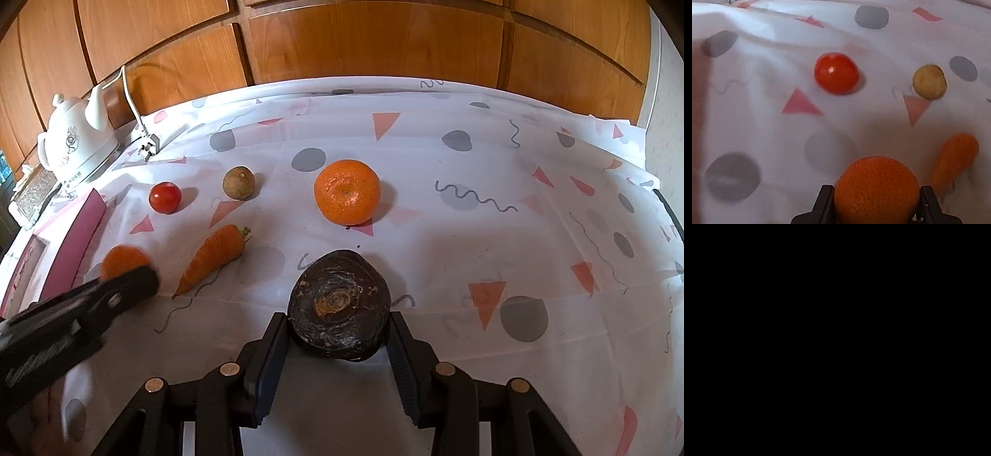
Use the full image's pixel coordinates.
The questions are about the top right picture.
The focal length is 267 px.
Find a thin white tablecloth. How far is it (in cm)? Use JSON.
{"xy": [774, 150], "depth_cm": 13.7}
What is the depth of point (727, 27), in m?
0.19
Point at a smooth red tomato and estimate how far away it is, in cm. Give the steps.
Pixel: (835, 73)
Edge pixels: (819, 57), (853, 91)
Size in the image = √((853 - 819)² + (91 - 57)²) = 48 px
Physical size ≈ 3.2 cm
Distance = focal length × physical size / size in the image = 267 × 3.2 / 48 = 17.8 cm
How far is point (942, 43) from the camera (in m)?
0.25
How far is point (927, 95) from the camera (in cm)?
19.5
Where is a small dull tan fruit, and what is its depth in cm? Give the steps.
Pixel: (929, 81)
Edge pixels: (930, 64), (930, 100)
Size in the image = 100 - 64 = 36 px
Physical size ≈ 2.7 cm
Distance = focal length × physical size / size in the image = 267 × 2.7 / 36 = 20.0 cm
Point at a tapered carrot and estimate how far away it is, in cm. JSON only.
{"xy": [954, 160], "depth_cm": 15.2}
